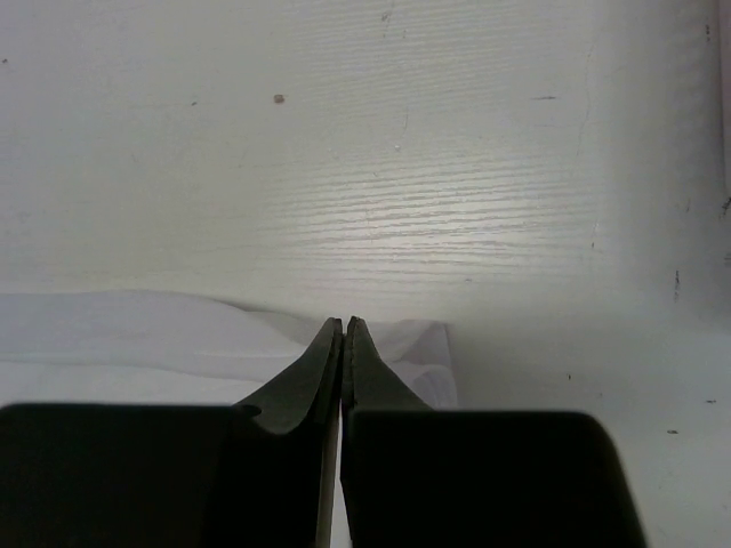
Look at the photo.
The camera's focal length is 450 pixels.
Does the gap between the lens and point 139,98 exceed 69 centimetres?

no

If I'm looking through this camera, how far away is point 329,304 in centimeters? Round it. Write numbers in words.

twenty-five centimetres

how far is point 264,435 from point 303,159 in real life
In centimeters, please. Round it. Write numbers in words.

twenty-three centimetres

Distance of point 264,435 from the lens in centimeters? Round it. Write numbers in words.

four centimetres

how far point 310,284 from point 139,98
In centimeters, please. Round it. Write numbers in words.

sixteen centimetres

